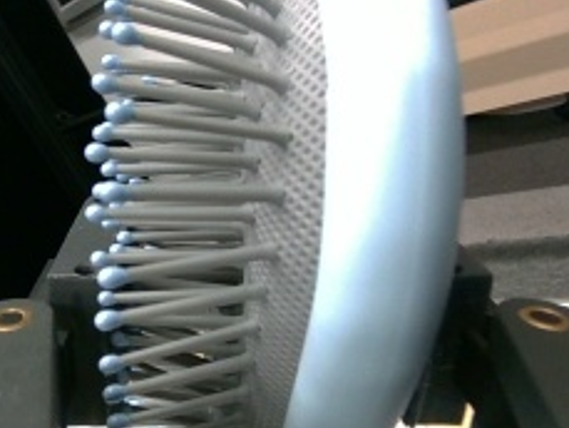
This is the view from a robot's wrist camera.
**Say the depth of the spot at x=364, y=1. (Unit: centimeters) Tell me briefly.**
It's roughly 6.3cm from the lens.

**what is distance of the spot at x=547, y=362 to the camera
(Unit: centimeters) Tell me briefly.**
It's about 7.2cm away.

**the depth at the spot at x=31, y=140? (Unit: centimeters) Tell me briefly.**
About 139.3cm.

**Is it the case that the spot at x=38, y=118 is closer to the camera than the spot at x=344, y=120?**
No

